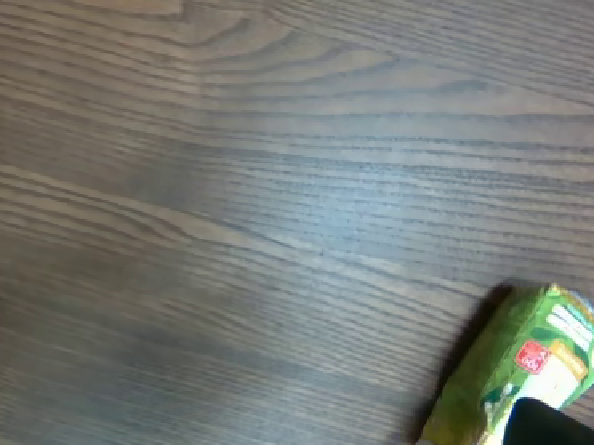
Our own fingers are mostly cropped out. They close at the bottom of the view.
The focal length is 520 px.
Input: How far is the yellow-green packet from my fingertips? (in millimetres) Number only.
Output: 234
